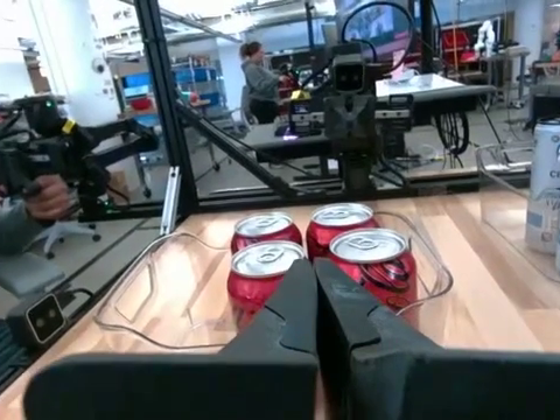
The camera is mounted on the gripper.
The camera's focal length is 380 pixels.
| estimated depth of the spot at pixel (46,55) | 3.579 m |
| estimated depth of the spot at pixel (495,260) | 0.473 m |
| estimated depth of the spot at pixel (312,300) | 0.079 m |
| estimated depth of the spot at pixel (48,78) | 3.683 m |
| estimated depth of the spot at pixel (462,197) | 0.696 m |
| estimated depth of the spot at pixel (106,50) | 3.893 m |
